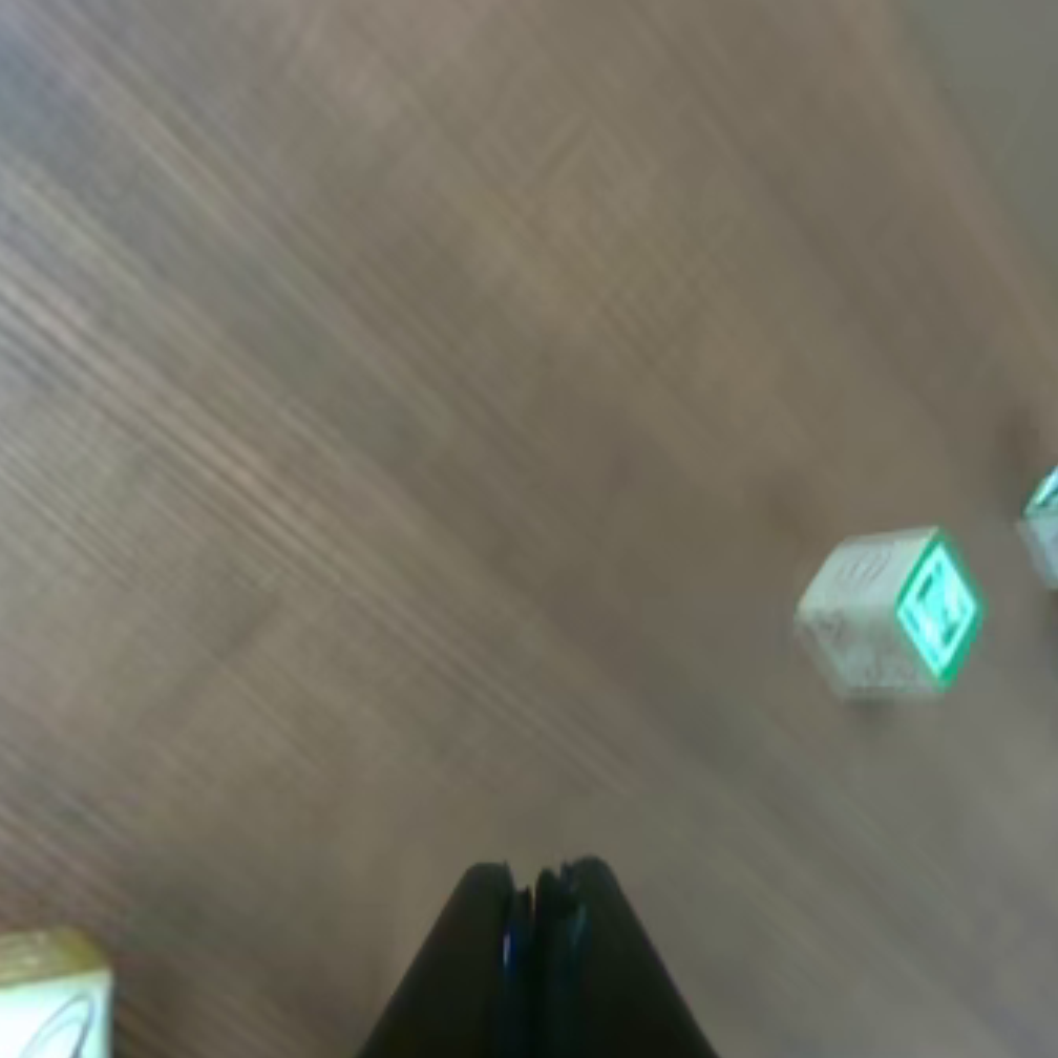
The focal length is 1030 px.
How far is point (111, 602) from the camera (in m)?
0.167
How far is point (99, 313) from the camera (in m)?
0.171
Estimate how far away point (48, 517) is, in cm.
16.3
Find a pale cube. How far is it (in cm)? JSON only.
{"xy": [889, 618], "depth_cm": 25.1}
